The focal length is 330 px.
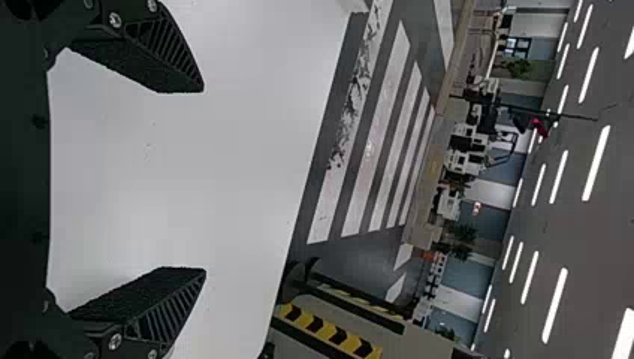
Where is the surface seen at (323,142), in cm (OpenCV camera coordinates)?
(1.2, -26.2, 242.2)

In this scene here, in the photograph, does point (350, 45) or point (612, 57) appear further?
point (612, 57)

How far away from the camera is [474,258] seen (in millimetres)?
13511

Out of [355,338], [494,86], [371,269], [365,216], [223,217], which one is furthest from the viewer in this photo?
[494,86]

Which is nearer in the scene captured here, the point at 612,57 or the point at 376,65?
the point at 376,65

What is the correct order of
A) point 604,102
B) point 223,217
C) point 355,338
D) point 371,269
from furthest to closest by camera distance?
point 604,102 > point 371,269 > point 355,338 > point 223,217

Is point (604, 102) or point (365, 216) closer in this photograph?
point (365, 216)

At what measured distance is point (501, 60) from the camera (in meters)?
13.492

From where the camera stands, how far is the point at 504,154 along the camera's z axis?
513.92 inches

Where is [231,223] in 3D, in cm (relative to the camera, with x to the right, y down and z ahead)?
(-14.6, 7.3, 52.1)

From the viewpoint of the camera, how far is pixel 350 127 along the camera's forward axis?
2791mm

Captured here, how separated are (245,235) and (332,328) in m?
2.003

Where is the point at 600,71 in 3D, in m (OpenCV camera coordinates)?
(5.636, -2.172, 6.527)

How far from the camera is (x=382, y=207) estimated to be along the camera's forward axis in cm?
443.4

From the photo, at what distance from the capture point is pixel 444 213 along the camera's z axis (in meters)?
8.975

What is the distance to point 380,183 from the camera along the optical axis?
4073 mm

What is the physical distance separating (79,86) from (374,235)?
4402mm

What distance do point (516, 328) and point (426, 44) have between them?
21.714 ft

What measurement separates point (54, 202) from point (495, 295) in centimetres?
1316.2

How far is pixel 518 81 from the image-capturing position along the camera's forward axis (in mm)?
13371

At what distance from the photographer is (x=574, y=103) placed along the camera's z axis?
25.175 feet

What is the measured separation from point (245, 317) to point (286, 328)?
1.068 metres

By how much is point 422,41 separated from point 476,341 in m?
12.108
